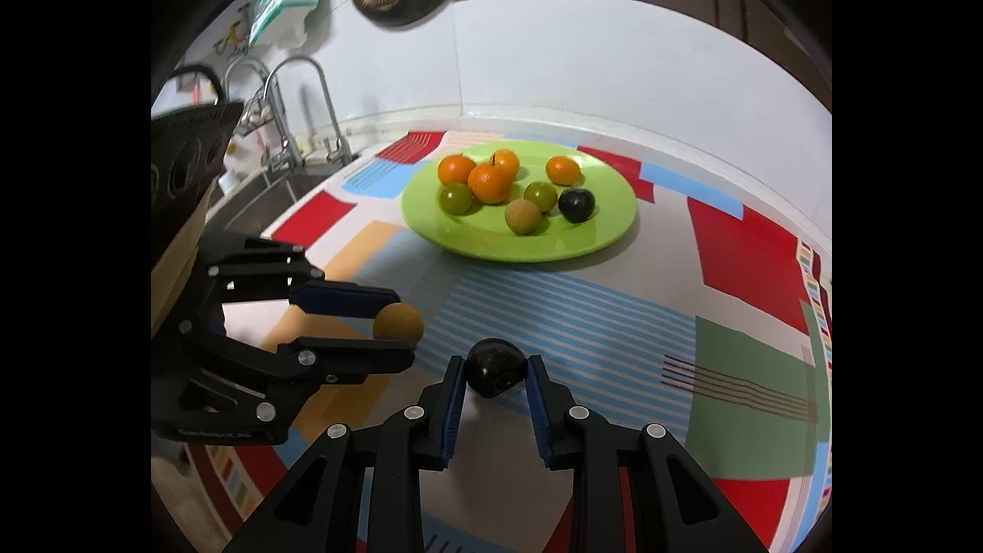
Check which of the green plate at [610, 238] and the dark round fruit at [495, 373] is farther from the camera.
the green plate
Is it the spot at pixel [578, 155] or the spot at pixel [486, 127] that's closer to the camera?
the spot at pixel [578, 155]
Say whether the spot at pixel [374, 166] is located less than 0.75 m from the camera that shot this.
yep
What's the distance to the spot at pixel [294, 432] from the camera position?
0.109 m
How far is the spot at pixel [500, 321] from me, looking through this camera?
0.156 m
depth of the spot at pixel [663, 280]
0.168 m
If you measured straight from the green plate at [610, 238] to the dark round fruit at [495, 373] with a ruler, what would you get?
0.126 m
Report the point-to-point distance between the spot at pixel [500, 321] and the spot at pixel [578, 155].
0.229 m
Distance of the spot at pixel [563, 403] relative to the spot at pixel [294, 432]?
0.157 m
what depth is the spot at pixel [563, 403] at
0.081 m
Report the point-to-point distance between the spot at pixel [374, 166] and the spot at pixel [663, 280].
0.378 m
